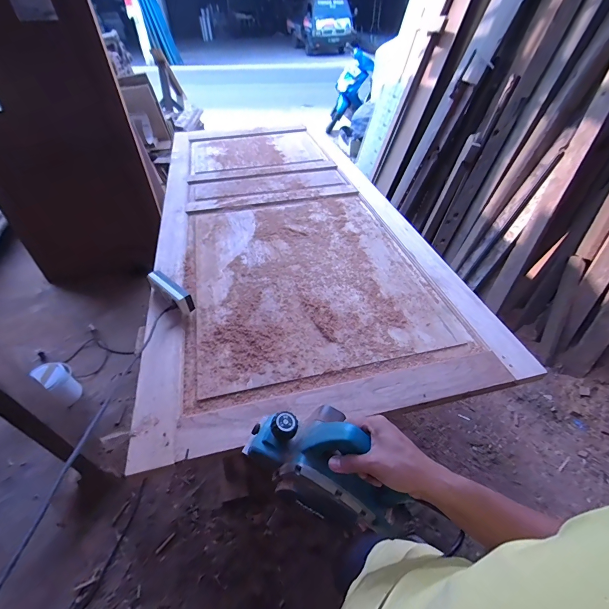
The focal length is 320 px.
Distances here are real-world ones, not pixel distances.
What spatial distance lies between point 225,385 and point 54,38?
2.104 metres

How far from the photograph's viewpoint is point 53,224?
2.149 metres

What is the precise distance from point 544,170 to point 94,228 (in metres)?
2.771

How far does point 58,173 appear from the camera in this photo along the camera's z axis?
2.040 metres

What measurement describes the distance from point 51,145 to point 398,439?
2.548 metres

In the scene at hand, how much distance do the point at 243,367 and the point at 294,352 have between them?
13.8 centimetres

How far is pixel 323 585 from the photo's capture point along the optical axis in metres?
1.187

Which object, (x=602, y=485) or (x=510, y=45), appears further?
(x=510, y=45)

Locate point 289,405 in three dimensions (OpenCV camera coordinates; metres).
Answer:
(-0.034, 0.231, 0.727)

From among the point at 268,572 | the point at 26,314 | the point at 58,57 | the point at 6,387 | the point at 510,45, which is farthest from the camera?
the point at 26,314

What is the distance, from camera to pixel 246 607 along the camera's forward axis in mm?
1118

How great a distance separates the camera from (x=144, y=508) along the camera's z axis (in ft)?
4.384

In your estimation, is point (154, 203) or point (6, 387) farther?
point (154, 203)

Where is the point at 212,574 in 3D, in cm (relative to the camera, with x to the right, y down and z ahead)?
(-33.8, 99.1, 117.5)

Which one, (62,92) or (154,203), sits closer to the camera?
(62,92)

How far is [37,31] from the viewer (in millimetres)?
1625

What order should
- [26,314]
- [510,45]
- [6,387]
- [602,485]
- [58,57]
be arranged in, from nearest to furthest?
[6,387], [602,485], [58,57], [510,45], [26,314]

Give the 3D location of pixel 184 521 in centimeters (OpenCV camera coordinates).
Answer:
(-47.7, 86.2, 127.2)

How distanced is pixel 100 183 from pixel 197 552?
2.177 metres

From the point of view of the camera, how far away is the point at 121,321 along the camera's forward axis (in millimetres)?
2216

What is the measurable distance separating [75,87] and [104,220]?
0.769m

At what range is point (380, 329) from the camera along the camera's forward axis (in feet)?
2.969

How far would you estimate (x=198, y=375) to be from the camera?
2.617 ft
